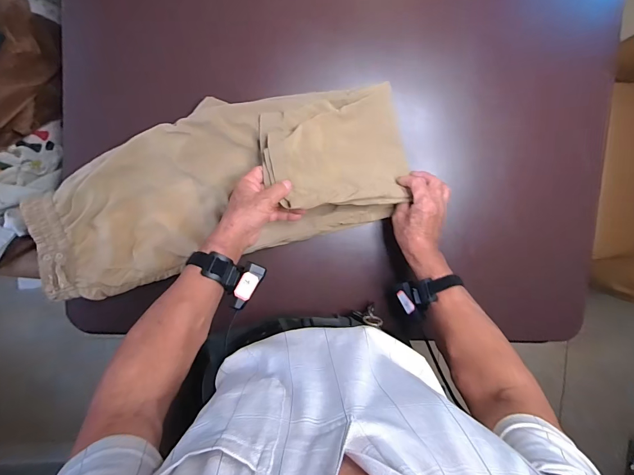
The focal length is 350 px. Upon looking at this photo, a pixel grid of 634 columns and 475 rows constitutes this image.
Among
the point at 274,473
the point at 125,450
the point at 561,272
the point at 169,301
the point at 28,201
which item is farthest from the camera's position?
the point at 561,272

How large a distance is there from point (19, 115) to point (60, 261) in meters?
0.34

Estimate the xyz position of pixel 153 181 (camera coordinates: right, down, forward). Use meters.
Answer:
(-0.271, -0.093, 0.579)

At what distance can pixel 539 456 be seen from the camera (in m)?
0.32

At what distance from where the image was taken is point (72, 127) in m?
0.61

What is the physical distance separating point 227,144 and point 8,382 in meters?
1.62

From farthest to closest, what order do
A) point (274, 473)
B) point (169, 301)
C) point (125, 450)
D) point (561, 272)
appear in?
point (561, 272)
point (169, 301)
point (125, 450)
point (274, 473)

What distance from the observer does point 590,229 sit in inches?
27.22

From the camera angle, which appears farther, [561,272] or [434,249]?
[561,272]

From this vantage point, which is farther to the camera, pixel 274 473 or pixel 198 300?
pixel 198 300

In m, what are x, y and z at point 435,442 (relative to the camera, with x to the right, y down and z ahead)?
(0.088, 0.152, 0.260)

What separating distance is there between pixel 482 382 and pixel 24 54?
0.97 m

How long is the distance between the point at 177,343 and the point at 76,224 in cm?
30.5

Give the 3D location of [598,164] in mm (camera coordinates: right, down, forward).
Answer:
(543, -141, 674)

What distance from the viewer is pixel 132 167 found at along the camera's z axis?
57.1 cm

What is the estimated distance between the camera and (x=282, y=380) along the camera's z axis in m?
0.35

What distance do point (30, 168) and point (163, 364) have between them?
2.022ft

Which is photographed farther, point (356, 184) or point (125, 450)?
point (356, 184)

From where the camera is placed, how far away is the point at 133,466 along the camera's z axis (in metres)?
0.30

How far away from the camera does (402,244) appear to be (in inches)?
22.56

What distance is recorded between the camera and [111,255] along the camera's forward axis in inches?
22.73

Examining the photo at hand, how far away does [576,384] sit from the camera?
70.86 inches

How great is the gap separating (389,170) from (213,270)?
0.34 m
